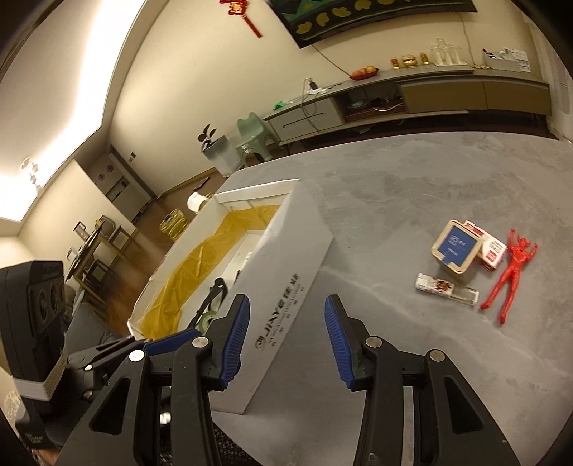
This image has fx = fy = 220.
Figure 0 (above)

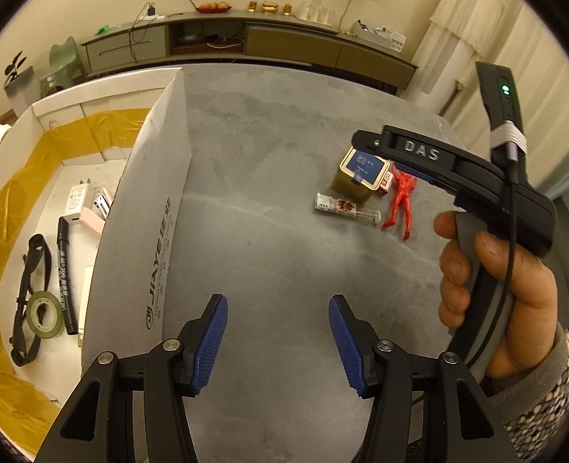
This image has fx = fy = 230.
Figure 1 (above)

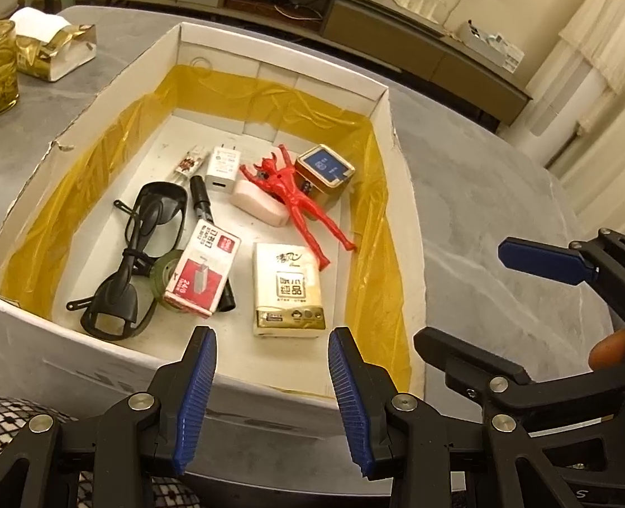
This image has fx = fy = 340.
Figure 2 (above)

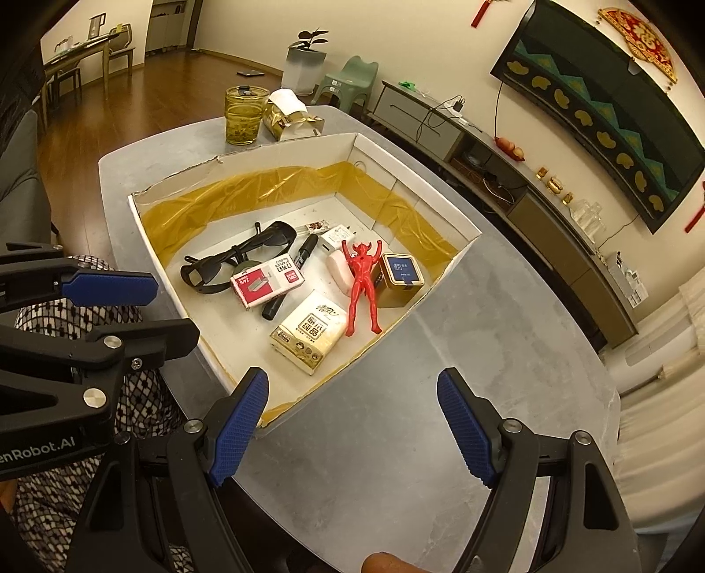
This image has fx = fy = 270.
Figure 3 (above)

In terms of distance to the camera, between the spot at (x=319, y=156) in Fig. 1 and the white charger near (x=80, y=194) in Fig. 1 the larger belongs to the spot at (x=319, y=156) in Fig. 1.
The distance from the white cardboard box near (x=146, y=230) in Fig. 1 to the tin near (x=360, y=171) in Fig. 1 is 20.5 cm.
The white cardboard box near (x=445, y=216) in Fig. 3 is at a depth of 30.9 cm.
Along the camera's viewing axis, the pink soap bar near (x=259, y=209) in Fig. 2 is 31.0 cm out.
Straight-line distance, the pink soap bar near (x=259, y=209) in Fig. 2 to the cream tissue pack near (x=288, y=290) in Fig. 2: 8.8 cm.
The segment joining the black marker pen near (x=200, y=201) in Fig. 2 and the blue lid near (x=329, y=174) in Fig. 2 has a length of 12.0 cm.
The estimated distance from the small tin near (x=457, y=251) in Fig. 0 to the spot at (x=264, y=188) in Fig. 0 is 27.2 cm.
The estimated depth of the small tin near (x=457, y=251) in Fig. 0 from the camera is 17.4 cm.
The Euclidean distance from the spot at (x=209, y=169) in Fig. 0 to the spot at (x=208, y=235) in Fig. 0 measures 307.9 cm.
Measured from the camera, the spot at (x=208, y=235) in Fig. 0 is 42.1 cm away.
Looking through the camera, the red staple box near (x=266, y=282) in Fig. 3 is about 26.6 cm away.
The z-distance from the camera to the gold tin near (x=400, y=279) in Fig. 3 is 30.3 cm.
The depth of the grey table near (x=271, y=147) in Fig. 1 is 29.7 cm.
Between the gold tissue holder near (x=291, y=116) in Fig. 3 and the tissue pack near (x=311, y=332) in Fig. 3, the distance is 45.2 cm.
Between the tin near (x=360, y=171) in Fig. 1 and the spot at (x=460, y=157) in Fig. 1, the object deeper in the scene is the tin near (x=360, y=171) in Fig. 1.
